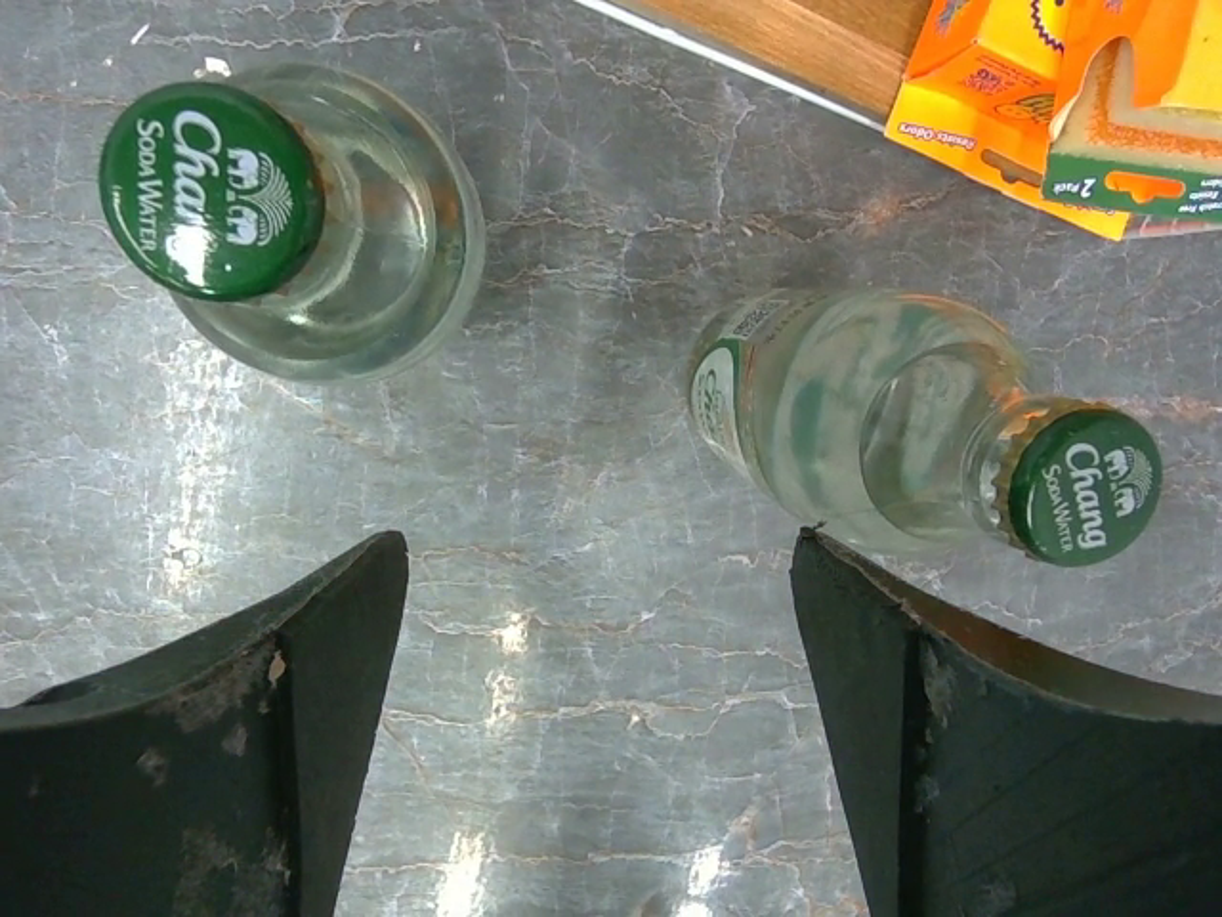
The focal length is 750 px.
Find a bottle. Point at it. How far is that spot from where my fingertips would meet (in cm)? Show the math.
Where the fingertips would meet: pixel (596, 551), depth ≈ 14.9 cm
Bottle: pixel (881, 411), depth ≈ 15.3 cm
Ahead = object depth - fingertip depth = 15.3 - 14.9 = 0.4 cm
Right of the fingertips ≈ 5.8 cm
Down from the fingertips ≈ -2.8 cm
Straight-line distance = √(ahead² + right² + down²) = √(0.4² + 5.8² + (-2.8)²) = 6.5 cm
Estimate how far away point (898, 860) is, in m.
0.099
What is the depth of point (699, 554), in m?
0.295
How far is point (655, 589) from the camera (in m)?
0.295
